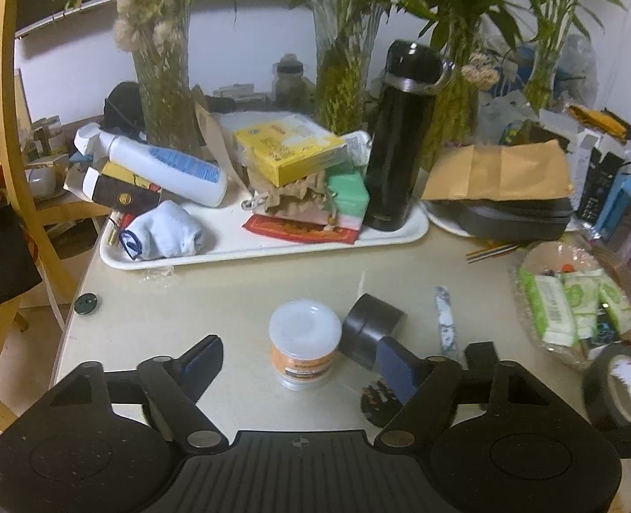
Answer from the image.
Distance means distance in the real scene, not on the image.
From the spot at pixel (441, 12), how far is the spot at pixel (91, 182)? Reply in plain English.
roughly 23.0 in
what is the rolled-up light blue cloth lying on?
the white tray
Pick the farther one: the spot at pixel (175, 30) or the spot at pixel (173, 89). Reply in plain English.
The spot at pixel (173, 89), I'd say.
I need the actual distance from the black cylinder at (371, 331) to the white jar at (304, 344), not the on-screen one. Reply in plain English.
Somewhere around 2.3 in.
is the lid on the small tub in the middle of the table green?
white
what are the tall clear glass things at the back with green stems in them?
vases
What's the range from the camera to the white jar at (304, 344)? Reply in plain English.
It's roughly 8.9 in from the lens.
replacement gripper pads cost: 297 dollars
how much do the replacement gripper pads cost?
297 dollars
